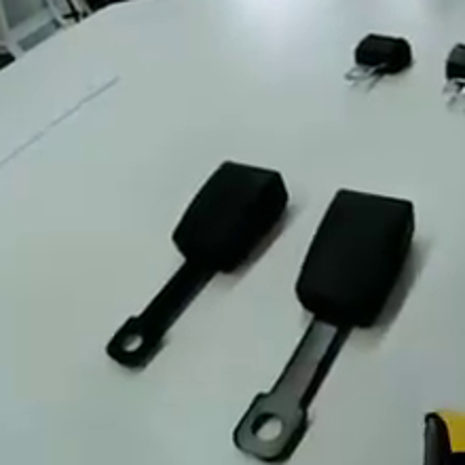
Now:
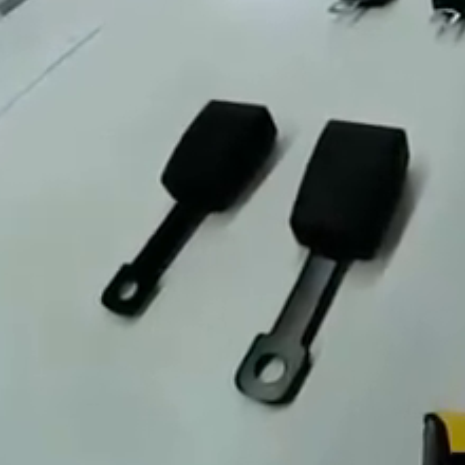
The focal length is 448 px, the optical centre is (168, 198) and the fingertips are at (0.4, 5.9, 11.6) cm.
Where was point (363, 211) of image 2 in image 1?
[367, 281]
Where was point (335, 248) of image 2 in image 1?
[337, 315]
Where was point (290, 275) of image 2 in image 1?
[293, 339]
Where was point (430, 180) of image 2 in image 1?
[433, 252]
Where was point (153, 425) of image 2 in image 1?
out of view
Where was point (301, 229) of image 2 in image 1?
[306, 295]
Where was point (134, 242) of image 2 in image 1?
[141, 296]
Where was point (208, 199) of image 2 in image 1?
[216, 259]
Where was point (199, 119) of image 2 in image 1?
[212, 180]
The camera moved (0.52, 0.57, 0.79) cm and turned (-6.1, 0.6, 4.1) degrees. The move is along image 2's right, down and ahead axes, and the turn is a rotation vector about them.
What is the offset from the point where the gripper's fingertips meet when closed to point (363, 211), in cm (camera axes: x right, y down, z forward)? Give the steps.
In image 1: (367, 281)
Lens distortion: too large to triangulate
Depth by eye ≈ 20.5 cm
Right of the camera ≈ 9.6 cm
Down from the camera ≈ 0.6 cm
Offset = (right, down, depth) - fingertips = (9.6, 0.6, 20.5) - (0.4, 5.9, 11.6) = (9.2, -5.3, 8.9) cm
Between the fingers? no
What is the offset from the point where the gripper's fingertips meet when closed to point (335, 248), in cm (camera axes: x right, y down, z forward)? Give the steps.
In image 1: (337, 315)
Lens distortion: too large to triangulate
Depth by eye ≈ 21.7 cm
Right of the camera ≈ 8.5 cm
Down from the camera ≈ 2.5 cm
Offset = (right, down, depth) - fingertips = (8.5, 2.5, 21.7) - (0.4, 5.9, 11.6) = (8.1, -3.4, 10.1) cm
Between the fingers? no
